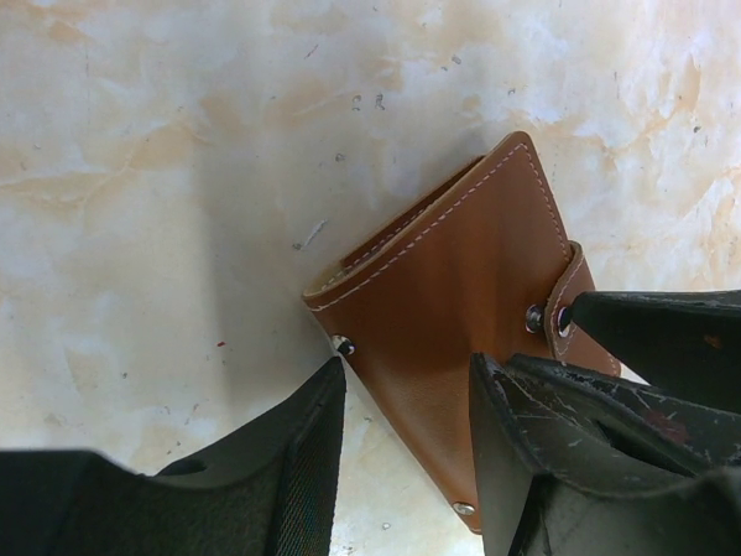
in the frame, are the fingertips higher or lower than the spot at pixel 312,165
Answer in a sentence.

The fingertips are lower in the frame.

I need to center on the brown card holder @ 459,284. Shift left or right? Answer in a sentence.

With the gripper as reference, the brown card holder @ 459,284 sits to the right.

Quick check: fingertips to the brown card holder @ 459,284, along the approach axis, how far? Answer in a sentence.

Depth-wise, along the approach, the brown card holder @ 459,284 lies in front of the fingers by 0.016m.

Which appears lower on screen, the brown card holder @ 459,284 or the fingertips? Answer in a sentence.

In the picture, the fingertips appear lower than the brown card holder @ 459,284.

